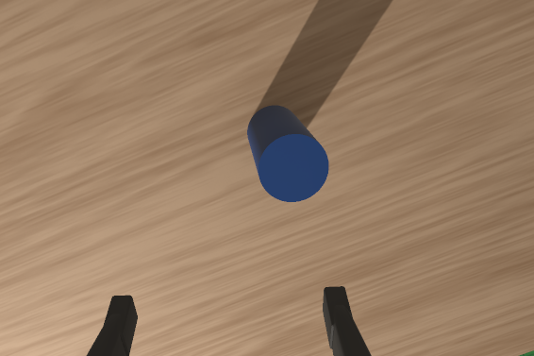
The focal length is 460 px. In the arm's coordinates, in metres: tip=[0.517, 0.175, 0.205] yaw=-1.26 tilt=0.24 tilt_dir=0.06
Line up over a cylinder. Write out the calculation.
Cylinder: at (286, 155)
Spot straight below the gripper: (222, 188)
Offset right in the image ≈ 0.027 m
Offset up in the image ≈ 0.035 m
Image right, in the arm's axes = (cos(yaw), sin(yaw)) = (cos(-1.26), sin(-1.26)) = (0.306, -0.952)
Image up, in the arm's axes = (-sin(yaw), cos(yaw)) = (0.952, 0.306)
Move = offset right · image right + offset up · image up = 0.027 · (0.306, -0.952) + 0.035 · (0.952, 0.306) = (0.042, -0.015) m
Goal = tip + move = (0.517, 0.175) + (0.042, -0.015) = (0.559, 0.160) m
Length of the move = √(0.042² + (-0.015)²) = 0.045 m
Lined up already (within 0.02 m)? 0.045 ≥ 0.02, so no
